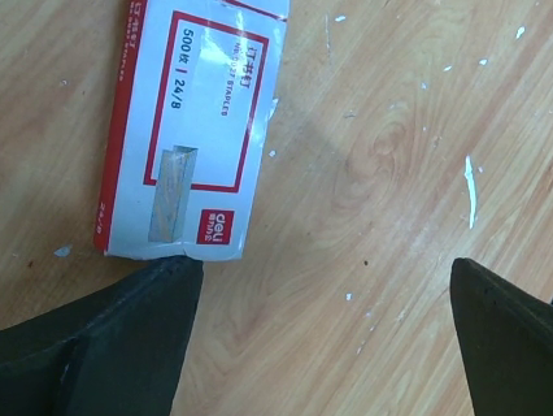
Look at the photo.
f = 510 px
### which one closer to camera, the spot at pixel x=262, y=186 or the spot at pixel x=343, y=307? Return JSON.
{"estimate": "spot at pixel x=262, y=186"}

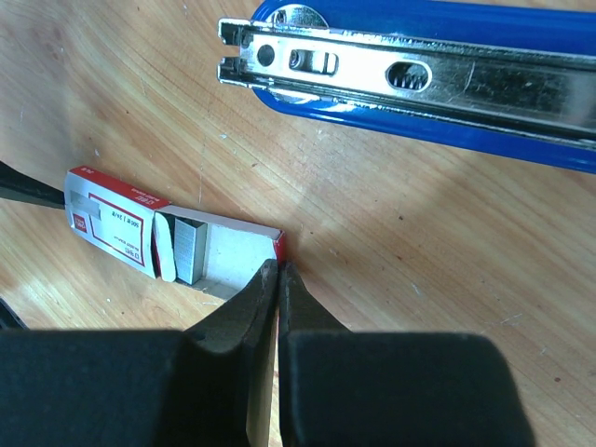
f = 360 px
### which one closer to camera, the spot at pixel x=586, y=162 or the spot at pixel x=424, y=244? Return JSON.
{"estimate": "spot at pixel x=586, y=162"}

